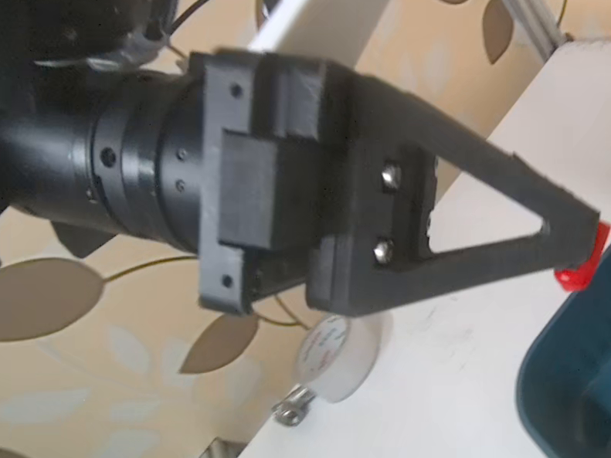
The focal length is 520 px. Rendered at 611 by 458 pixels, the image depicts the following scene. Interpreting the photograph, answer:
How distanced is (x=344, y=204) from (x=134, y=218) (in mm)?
86

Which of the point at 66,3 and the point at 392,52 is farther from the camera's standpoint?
the point at 392,52

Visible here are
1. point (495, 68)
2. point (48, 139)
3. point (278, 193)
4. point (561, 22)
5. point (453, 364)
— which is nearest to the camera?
point (278, 193)

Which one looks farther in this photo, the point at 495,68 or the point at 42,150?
the point at 495,68

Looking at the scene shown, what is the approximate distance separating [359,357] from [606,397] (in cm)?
30.4

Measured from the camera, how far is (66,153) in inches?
9.04

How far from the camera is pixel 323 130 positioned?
0.549 ft

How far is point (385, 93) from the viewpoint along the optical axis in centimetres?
16.9

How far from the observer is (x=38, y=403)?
0.724 metres

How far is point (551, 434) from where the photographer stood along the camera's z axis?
0.306 m

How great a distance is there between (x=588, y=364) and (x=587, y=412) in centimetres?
3.3

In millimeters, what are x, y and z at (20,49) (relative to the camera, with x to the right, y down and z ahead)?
(-84, -51, 206)

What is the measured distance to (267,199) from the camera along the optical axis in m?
0.167

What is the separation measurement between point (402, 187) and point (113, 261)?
58.3cm

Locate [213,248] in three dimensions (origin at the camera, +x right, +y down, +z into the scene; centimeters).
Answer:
(-2.6, 0.6, 17.8)

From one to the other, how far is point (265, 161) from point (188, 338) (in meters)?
0.616

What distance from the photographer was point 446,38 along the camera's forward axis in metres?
0.750

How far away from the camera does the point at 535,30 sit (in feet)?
2.469

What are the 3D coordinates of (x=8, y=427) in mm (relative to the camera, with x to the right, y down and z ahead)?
(-327, 221, 722)

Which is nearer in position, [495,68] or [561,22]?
[561,22]

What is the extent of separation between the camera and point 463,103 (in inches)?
30.47

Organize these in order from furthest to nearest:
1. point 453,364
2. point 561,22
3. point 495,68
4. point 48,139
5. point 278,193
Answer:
point 495,68, point 561,22, point 453,364, point 48,139, point 278,193

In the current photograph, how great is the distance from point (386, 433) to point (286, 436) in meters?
0.183
